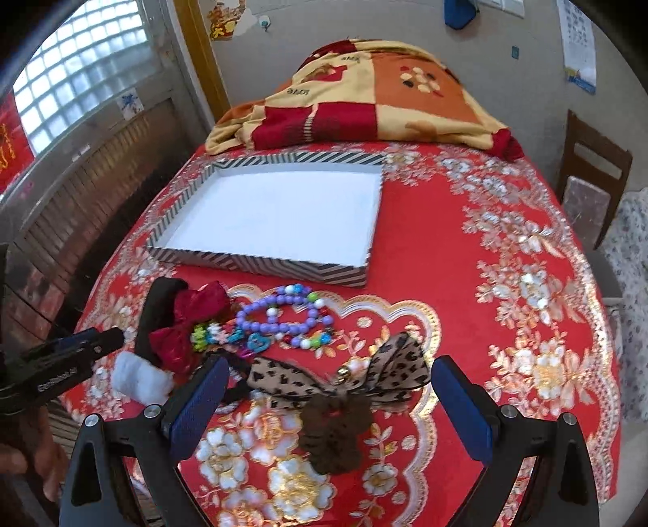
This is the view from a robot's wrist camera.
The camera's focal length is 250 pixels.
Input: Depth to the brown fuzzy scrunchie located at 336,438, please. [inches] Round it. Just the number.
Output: 6
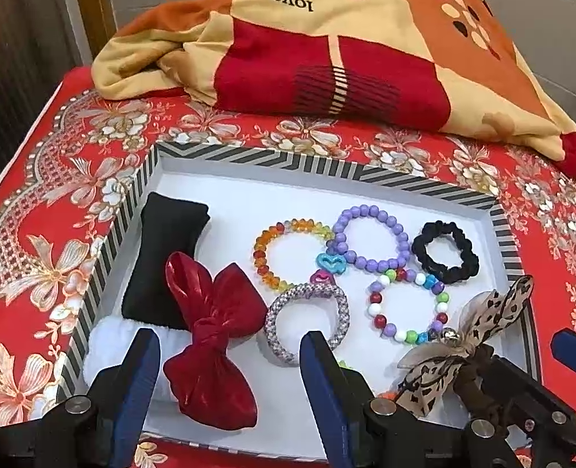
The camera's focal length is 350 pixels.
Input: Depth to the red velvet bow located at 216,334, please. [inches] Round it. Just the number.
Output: 7
